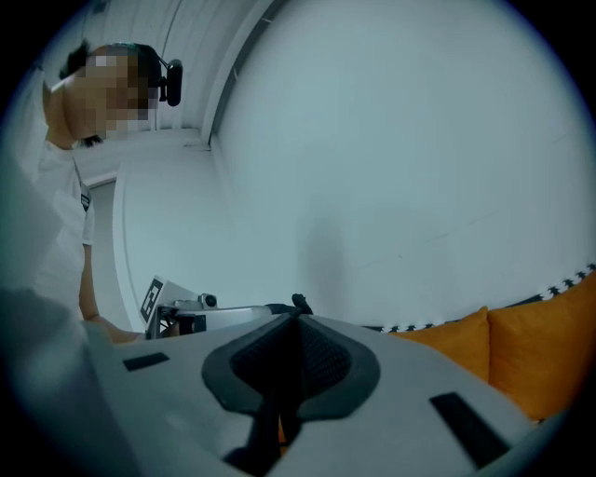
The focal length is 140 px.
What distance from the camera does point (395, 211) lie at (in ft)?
1.27

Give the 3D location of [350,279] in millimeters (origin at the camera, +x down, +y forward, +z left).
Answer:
(173, 561, -219)

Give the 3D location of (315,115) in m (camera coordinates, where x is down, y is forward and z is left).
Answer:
(-0.527, 0.482, -0.070)

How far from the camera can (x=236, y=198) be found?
3.642 ft

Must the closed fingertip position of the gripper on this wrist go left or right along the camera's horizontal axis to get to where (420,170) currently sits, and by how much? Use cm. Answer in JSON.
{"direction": "right", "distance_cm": 35.2}

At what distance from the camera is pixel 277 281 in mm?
918

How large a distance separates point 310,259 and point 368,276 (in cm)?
28.8

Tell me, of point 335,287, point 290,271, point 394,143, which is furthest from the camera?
point 290,271

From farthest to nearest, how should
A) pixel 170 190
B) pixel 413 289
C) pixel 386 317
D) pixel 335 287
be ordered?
pixel 170 190, pixel 335 287, pixel 386 317, pixel 413 289

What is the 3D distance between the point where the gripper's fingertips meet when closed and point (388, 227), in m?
0.44

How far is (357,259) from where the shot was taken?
20.58 inches

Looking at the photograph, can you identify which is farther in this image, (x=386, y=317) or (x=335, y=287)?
(x=335, y=287)

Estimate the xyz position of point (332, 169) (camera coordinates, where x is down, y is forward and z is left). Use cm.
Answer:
(-27.1, 50.6, -13.3)

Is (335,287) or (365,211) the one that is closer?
(365,211)

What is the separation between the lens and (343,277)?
0.58 m

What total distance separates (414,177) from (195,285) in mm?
1313

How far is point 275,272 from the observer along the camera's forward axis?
921 mm

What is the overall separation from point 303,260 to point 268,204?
395 mm

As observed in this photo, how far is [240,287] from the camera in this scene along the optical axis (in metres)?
1.03

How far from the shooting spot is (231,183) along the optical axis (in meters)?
1.13

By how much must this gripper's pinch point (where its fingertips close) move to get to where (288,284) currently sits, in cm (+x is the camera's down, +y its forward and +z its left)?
(23.4, 75.1, 5.9)

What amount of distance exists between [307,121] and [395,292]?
77.8 centimetres

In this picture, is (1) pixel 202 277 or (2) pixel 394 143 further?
(1) pixel 202 277

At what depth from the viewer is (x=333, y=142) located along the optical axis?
469 mm

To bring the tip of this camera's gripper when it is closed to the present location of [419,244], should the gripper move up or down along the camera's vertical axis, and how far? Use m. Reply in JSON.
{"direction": "up", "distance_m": 0.036}

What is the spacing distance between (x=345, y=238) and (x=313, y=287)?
335 millimetres

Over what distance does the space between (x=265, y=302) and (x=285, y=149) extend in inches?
40.83
